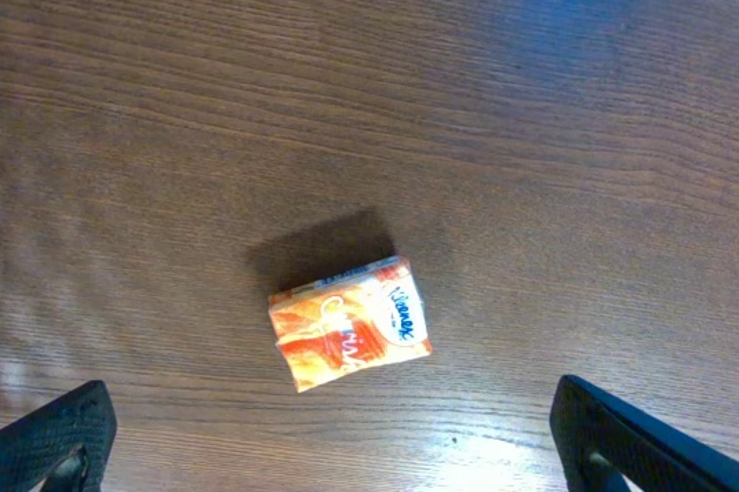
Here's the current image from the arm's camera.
<question>Tell me the distance between the camera and the small orange packet at [349, 321]. Round it. Use a full sentence.</question>
<answer>The distance from the camera to the small orange packet at [349, 321] is 23 centimeters.</answer>
